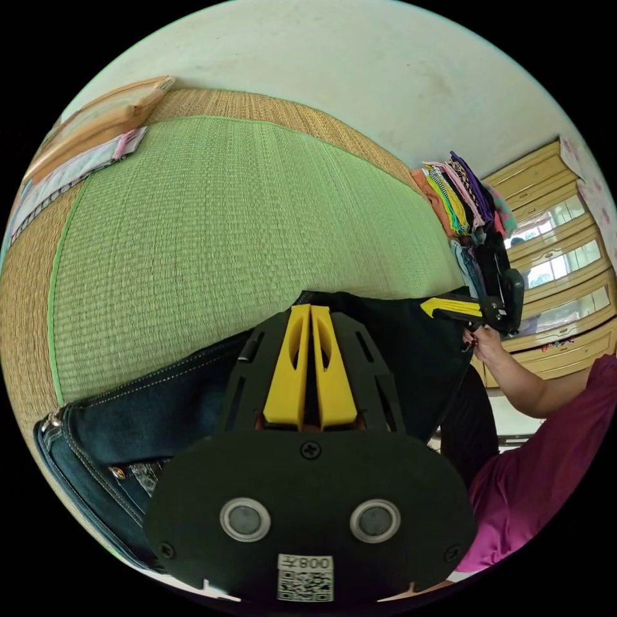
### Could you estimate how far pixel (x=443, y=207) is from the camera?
I'd estimate 81.1 cm.

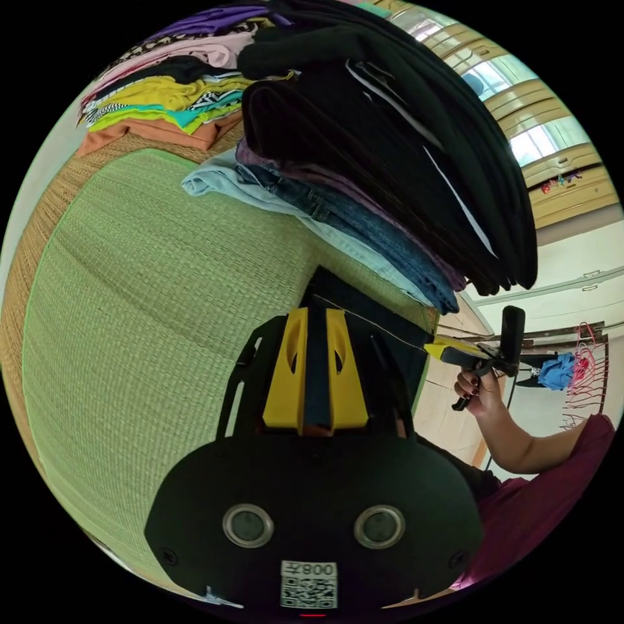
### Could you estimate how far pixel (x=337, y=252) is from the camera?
I'd estimate 32.8 cm.

